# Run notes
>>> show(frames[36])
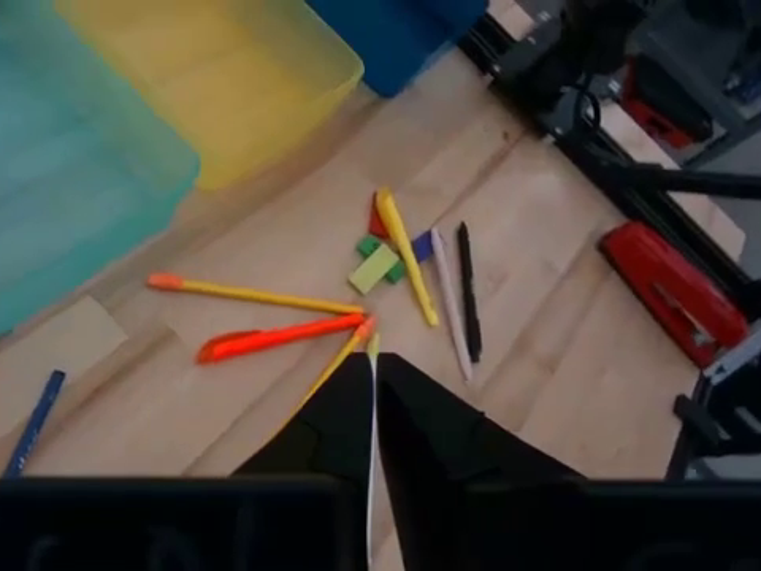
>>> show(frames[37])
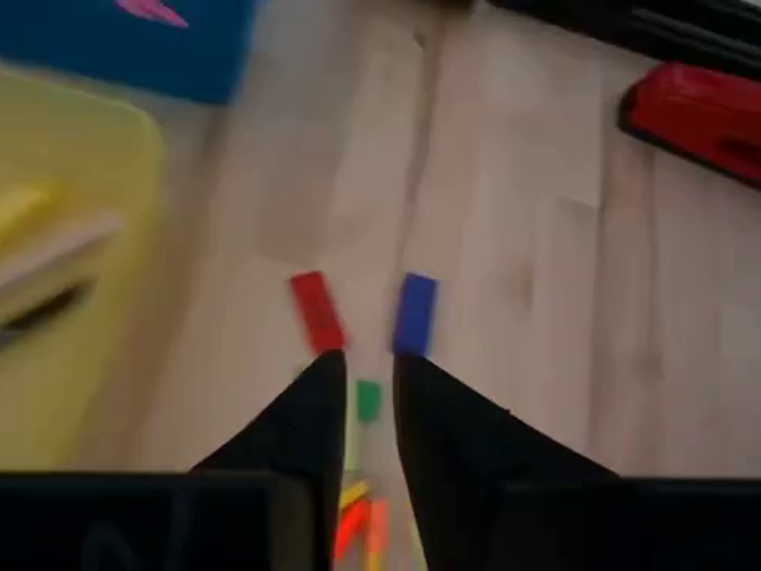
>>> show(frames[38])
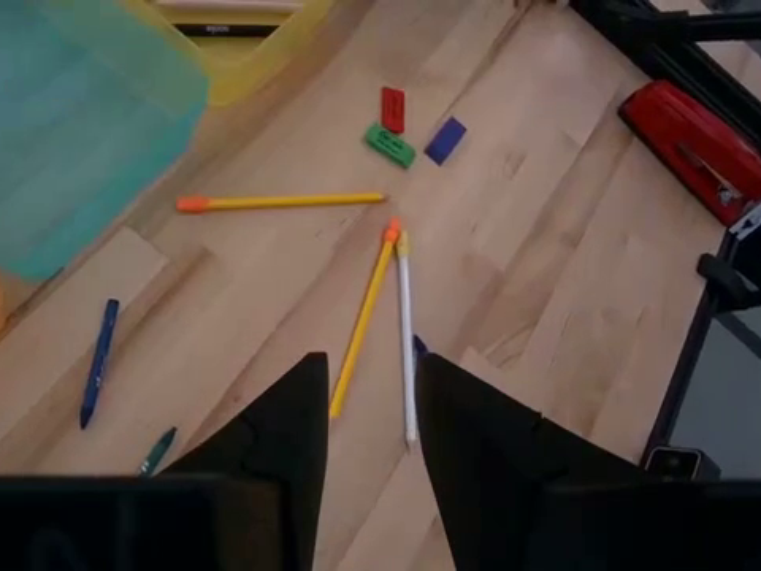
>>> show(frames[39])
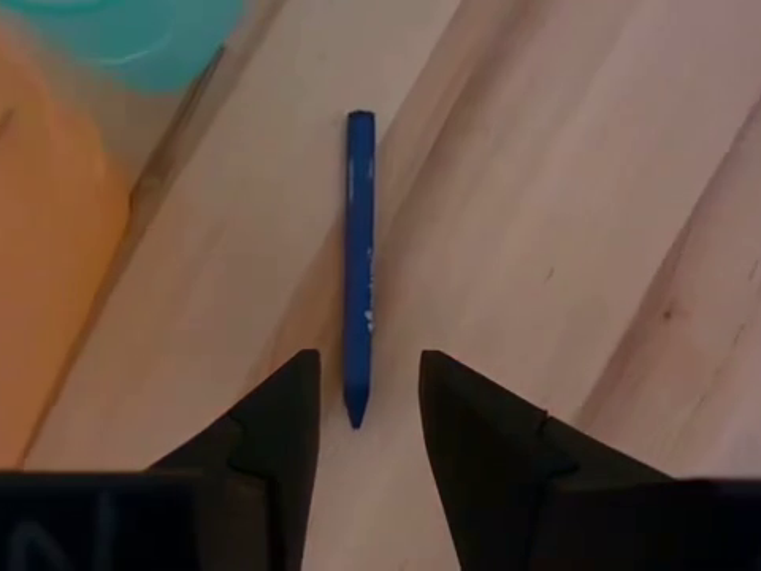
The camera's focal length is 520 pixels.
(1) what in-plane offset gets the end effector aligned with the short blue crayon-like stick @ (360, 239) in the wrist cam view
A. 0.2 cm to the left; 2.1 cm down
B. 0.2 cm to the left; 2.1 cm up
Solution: B
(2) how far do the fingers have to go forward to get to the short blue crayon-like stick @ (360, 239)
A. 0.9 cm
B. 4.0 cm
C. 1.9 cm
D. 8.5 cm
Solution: B
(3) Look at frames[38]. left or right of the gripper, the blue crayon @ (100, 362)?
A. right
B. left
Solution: B
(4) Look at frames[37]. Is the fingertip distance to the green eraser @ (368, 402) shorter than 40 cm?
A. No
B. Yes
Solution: B
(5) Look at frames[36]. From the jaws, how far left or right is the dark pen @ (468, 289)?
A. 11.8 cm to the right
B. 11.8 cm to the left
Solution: A
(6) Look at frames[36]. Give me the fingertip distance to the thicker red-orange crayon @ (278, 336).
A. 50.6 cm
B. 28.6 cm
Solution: B
